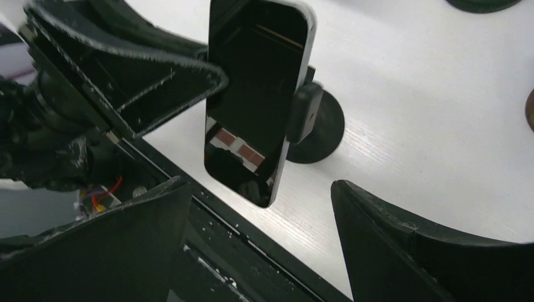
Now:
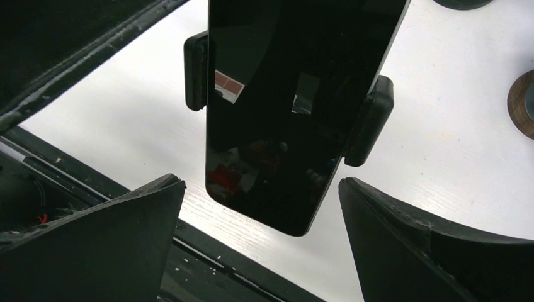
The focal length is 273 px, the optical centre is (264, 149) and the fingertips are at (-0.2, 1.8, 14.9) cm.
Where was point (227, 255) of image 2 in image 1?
[242, 224]
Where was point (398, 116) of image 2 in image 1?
[400, 117]
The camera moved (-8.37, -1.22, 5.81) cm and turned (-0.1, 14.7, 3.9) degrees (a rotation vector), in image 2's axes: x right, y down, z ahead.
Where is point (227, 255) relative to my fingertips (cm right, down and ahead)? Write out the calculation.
Match in image 1: (242, 224)
Lens distortion: small
With the camera's turn undone = (242, 224) rotated by (0.1, -14.7, -3.9) degrees = (174, 231)
Shift in x = 174 - 227 = -53 px
Pixels from centre = 174 - 264 = -90 px
Depth = (focal length · move right - pixels from centre · move ahead) / shift = (273 · (-8.37) - (-90) · 5.81) / (-53) = (-2285.01 - (-522.9)) / (-53) = -1762.11 / (-53) = 33.2 cm
Right of the camera = (x - centre x) · depth / focal length = (227 - 264) · 33.2 / 273 = -4.5 cm
Down from the camera = (y - centre y) · depth / focal length = (255 - 149) · 33.2 / 273 = 12.9 cm
Offset = (right, down, depth) - fingertips = (-4.5, 12.9, 33.2) - (-0.2, 1.8, 14.9) = (-4.3, 11.1, 18.3) cm
Between the fingers? no
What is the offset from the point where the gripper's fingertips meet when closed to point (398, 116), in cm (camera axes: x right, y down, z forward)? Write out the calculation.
Match in image 1: (400, 117)
Lens distortion: small
With the camera's turn undone = (400, 117) rotated by (0.1, -14.7, -3.9) degrees = (319, 113)
Shift in x = 319 - 398 = -79 px
Pixels from centre = 319 - 264 = 55 px
Depth = (focal length · move right - pixels from centre · move ahead) / shift = (273 · (-8.37) - 55 · 5.81) / (-79) = (-2285.01 - 319.55) / (-79) = -2604.56 / (-79) = 33.0 cm
Right of the camera = (x - centre x) · depth / focal length = (398 - 264) · 33.0 / 273 = 16.2 cm
Down from the camera = (y - centre y) · depth / focal length = (116 - 149) · 33.0 / 273 = -4.0 cm
Offset = (right, down, depth) - fingertips = (16.2, -4.0, 33.0) - (-0.2, 1.8, 14.9) = (16.4, -5.8, 18.1) cm
Between the fingers? no
